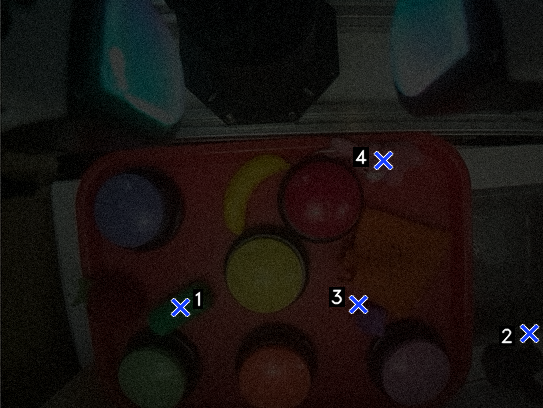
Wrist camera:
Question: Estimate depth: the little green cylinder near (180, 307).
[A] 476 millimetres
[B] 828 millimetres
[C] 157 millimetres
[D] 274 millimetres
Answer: [D] 274 millimetres

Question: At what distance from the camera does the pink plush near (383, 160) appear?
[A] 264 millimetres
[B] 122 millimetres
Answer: [A] 264 millimetres

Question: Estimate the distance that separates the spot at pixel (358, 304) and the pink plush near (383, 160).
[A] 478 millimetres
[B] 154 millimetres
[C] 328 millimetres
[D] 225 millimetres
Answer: [B] 154 millimetres

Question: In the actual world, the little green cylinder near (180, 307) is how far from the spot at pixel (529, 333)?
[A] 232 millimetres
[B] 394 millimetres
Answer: [B] 394 millimetres

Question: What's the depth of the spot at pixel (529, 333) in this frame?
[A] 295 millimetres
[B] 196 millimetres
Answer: [A] 295 millimetres

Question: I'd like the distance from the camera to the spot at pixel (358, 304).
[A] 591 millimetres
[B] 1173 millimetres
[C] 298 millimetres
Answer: [C] 298 millimetres

